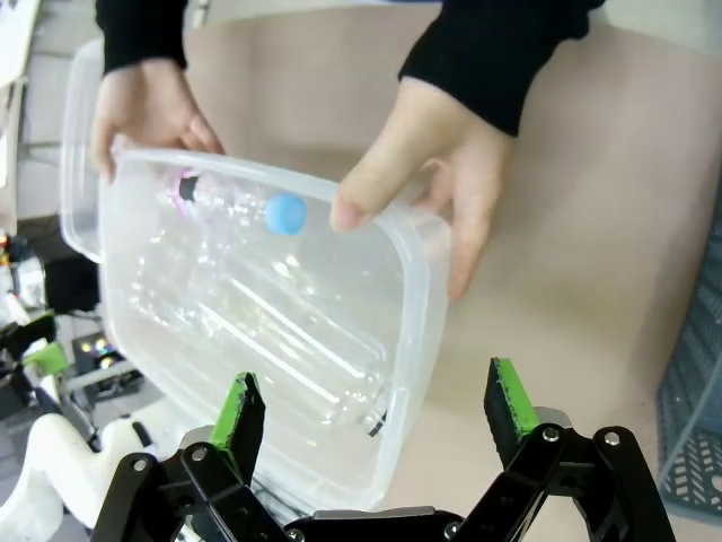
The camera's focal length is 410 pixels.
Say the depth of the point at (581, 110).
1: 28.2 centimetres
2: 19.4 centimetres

1: 28.2 centimetres

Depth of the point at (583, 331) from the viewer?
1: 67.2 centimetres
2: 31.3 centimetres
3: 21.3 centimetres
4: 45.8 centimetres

2: 31.3 centimetres

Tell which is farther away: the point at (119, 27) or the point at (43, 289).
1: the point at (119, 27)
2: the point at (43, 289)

2: the point at (43, 289)

